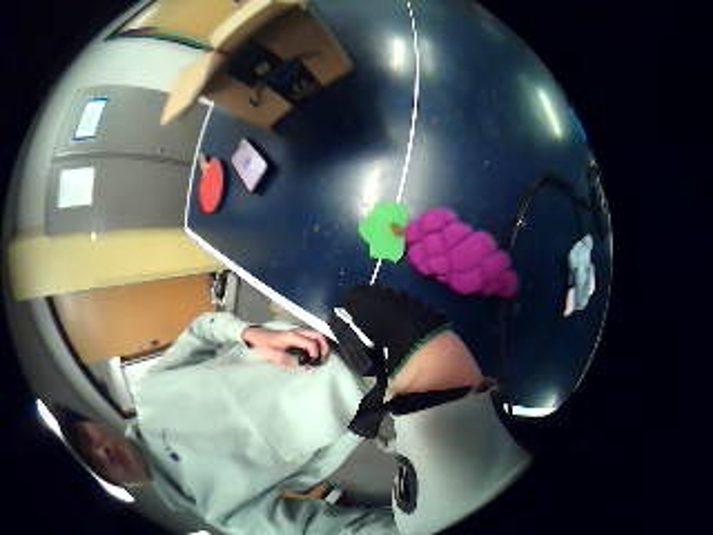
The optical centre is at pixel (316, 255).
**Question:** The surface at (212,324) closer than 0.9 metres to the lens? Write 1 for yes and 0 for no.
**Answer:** 1

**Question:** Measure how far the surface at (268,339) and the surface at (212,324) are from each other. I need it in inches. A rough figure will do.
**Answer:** 7

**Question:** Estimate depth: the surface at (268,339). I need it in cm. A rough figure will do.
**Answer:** 28

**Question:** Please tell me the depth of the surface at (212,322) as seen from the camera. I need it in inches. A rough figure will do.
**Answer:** 14

